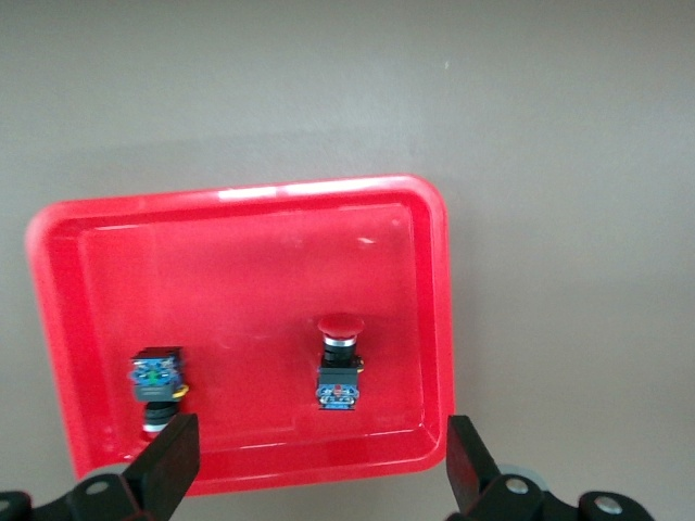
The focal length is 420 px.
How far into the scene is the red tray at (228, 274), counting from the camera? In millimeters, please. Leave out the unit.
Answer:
362
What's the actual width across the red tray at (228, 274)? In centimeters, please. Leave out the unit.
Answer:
32.9
